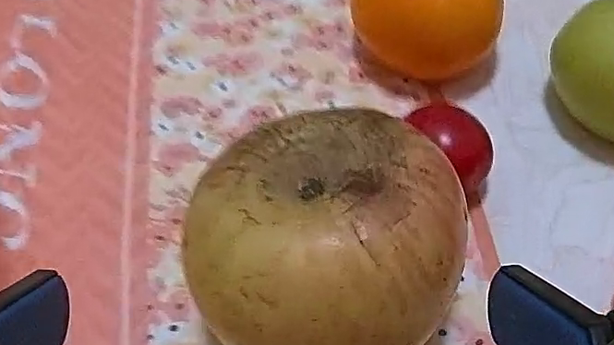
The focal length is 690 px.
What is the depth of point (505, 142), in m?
0.243
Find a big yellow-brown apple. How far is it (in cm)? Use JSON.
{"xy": [326, 243], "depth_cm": 14.7}
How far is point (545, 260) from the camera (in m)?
0.209
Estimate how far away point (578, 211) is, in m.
0.221
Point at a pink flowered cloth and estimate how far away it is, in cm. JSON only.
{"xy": [42, 87], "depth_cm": 25.4}
